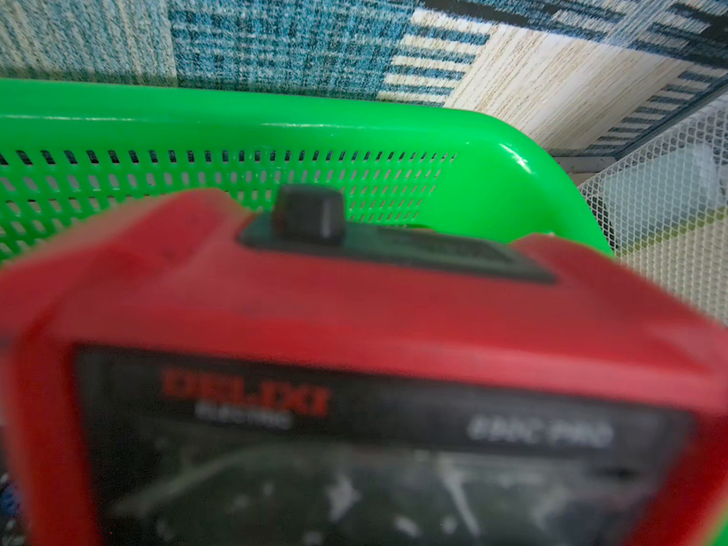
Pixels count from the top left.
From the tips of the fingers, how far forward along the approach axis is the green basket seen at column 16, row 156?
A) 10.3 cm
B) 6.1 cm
B) 6.1 cm
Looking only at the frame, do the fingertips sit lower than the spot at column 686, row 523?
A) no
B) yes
A) no
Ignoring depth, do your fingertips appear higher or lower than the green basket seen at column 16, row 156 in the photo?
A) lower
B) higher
A) lower
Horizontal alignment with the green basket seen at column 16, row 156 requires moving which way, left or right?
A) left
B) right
A) left
